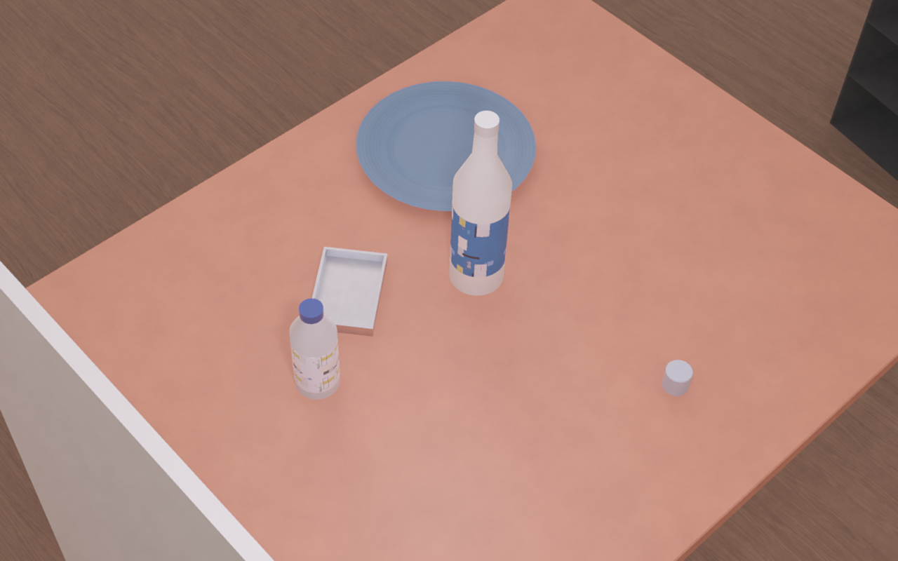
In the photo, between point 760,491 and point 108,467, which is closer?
point 108,467

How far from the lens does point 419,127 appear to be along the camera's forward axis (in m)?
2.03

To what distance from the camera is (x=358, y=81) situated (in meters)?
3.32

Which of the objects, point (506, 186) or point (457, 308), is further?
point (457, 308)

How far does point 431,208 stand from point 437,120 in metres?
0.19

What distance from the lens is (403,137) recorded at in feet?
6.63

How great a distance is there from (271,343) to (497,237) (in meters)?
0.33

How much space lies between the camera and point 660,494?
1656 mm

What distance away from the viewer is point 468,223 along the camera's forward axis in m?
1.73

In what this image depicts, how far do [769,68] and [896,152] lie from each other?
15.48 inches

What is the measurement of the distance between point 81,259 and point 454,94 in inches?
24.22

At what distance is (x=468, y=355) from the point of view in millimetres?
1779

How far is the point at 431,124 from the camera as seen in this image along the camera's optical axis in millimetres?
2039

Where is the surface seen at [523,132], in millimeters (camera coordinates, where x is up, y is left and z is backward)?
(224, -113, -2022)

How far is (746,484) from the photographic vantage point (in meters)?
1.67

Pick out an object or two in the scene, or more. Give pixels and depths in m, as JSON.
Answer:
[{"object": "tray", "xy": [351, 288], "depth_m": 1.840}, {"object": "plate", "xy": [437, 140], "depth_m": 2.018}]

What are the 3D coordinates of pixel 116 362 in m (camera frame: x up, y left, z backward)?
(-0.108, 0.435, -1.757)

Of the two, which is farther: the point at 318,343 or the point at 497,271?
the point at 497,271
